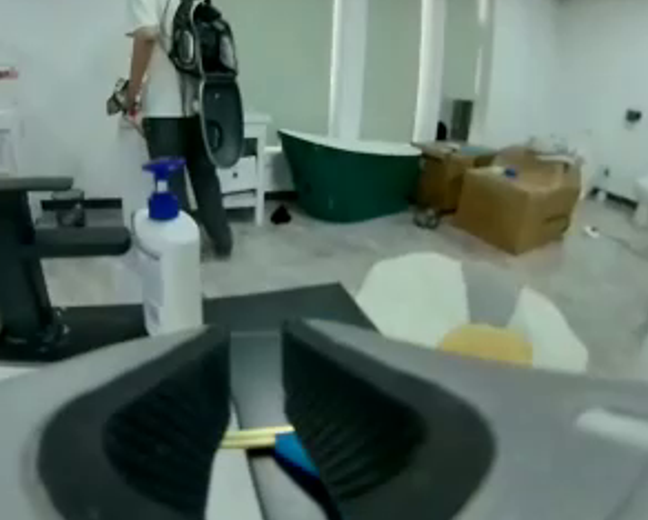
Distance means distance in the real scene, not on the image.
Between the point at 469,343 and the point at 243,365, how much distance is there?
0.929 metres

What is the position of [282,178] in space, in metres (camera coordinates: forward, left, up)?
(2.710, 0.327, 0.661)

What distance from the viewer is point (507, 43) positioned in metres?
3.092

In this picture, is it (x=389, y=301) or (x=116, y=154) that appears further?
(x=116, y=154)

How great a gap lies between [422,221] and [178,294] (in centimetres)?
244.7

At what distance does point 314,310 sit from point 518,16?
4.270 meters

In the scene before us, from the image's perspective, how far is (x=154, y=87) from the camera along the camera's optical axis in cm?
124.4

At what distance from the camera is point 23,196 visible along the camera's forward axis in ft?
0.736

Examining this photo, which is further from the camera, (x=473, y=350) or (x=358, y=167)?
(x=358, y=167)

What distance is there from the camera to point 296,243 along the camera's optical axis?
2188 millimetres

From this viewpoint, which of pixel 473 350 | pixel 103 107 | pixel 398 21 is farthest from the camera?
pixel 398 21

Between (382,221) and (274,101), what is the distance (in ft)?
4.285

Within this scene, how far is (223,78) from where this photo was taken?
4.367 ft

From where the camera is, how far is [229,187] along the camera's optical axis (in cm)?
209.2

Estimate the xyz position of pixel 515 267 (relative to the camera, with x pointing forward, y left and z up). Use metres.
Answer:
(2.139, -1.217, -0.095)

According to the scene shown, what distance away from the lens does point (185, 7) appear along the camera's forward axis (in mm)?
1076

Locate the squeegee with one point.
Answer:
(280, 436)

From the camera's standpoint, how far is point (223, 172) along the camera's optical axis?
2.011 metres
